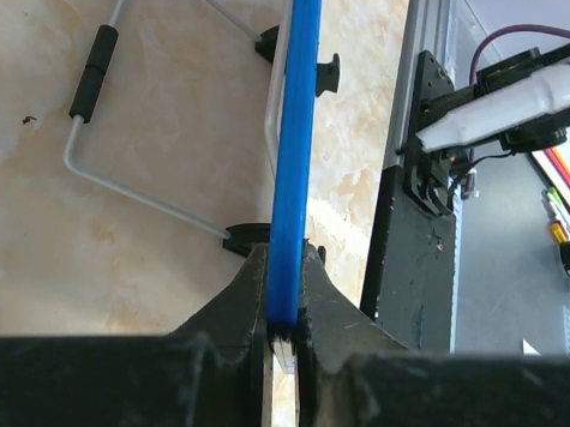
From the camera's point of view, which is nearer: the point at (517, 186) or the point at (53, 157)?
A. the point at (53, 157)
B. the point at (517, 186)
A. the point at (53, 157)
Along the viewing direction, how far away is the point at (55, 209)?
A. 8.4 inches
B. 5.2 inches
A. 8.4 inches
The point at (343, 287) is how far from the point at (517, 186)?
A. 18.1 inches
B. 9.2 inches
A. 18.1 inches
